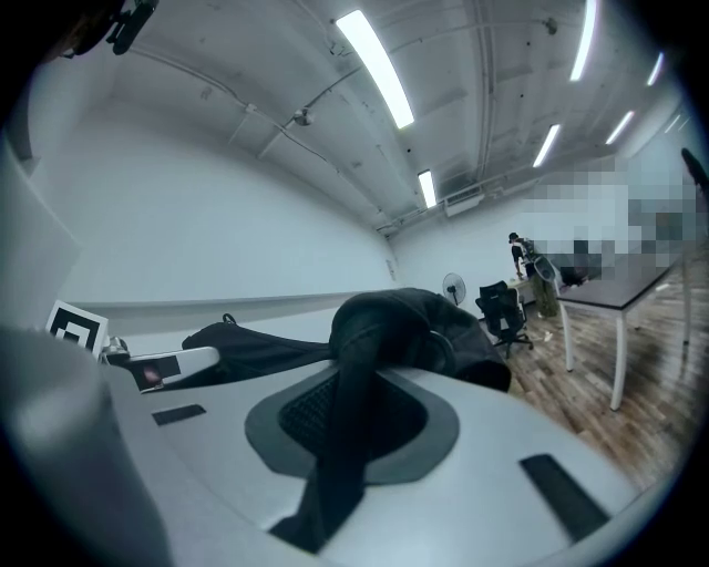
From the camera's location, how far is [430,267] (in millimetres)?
3954

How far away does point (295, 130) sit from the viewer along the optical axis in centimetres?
138.6

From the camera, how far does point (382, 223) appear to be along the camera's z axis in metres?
3.790

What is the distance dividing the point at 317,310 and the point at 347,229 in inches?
59.50

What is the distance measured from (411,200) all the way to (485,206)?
192.8 centimetres

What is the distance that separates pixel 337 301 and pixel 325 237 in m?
0.838

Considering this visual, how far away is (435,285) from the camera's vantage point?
12.709 feet

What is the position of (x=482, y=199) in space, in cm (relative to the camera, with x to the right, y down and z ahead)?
(313.1, -197.4, 330.7)

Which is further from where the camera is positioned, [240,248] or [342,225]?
[342,225]

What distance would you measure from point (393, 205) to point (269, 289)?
321.6 cm

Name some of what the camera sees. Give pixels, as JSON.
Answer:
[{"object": "bag", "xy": [412, 327]}]

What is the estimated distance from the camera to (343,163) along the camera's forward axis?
85.26 inches

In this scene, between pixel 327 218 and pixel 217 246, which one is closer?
pixel 217 246

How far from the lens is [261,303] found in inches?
49.95

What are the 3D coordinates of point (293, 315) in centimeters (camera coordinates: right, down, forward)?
(-58.2, 32.9, 148.7)

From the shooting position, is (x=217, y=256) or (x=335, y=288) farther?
(x=335, y=288)

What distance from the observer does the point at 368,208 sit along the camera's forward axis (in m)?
3.141

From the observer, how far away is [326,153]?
185.9 cm
